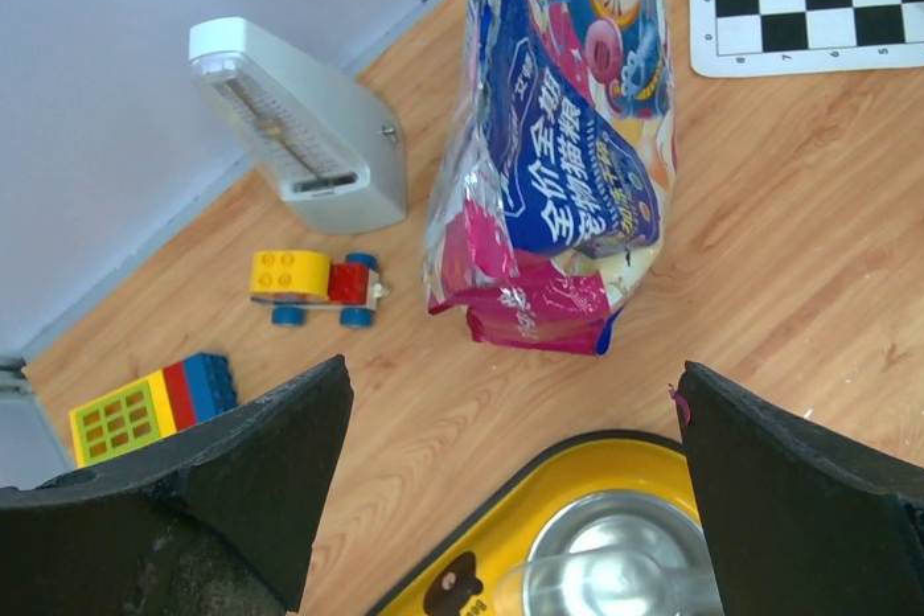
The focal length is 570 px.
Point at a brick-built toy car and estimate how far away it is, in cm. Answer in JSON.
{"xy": [299, 282], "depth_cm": 42.5}
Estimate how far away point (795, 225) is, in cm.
45.1
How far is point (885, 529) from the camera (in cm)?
6.7
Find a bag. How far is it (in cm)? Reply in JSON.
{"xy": [555, 173], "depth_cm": 25.7}
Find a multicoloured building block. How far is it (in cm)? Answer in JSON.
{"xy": [179, 397], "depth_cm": 48.3}
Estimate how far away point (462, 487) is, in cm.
46.0
